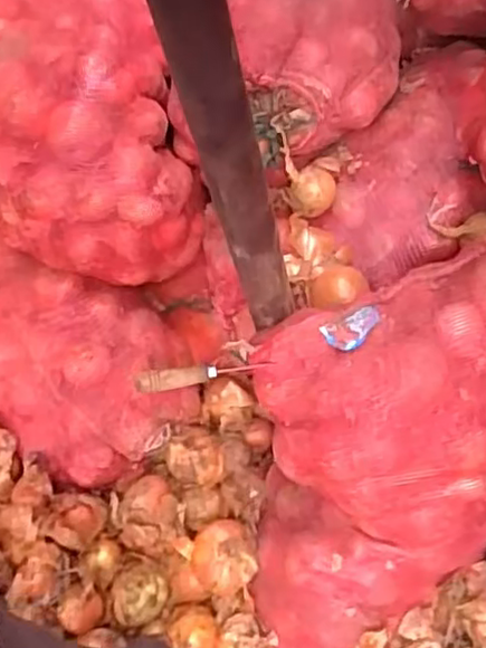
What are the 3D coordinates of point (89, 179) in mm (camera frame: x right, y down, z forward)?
(-228, -219, 1086)

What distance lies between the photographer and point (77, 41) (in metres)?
1.077

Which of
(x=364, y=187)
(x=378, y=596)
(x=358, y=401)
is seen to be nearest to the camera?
(x=358, y=401)

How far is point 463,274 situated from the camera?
0.969 m

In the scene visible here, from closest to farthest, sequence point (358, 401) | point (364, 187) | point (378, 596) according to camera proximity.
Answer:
1. point (358, 401)
2. point (378, 596)
3. point (364, 187)

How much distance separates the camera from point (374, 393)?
88.8cm

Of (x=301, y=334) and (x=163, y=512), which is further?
(x=163, y=512)

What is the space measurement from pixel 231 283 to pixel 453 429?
1.442 ft

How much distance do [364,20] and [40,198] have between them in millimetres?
592

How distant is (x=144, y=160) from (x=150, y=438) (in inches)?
17.79

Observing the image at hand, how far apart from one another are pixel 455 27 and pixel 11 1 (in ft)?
2.576

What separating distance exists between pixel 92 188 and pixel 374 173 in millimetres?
454

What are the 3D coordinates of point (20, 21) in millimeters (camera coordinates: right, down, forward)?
(-359, -488, 1142)

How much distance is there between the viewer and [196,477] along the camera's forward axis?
1240 mm

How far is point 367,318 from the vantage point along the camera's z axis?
923 millimetres

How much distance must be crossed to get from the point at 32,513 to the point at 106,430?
16.8cm

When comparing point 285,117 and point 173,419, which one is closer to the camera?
point 285,117

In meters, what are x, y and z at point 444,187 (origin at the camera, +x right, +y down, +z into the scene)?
(0.327, -0.222, 1.145)

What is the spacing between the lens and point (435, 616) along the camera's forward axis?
1.073m

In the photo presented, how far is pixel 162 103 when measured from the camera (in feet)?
3.802

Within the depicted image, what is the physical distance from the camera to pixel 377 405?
89.3 centimetres

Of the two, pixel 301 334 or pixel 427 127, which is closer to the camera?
pixel 301 334

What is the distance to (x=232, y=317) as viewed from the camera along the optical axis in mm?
1209
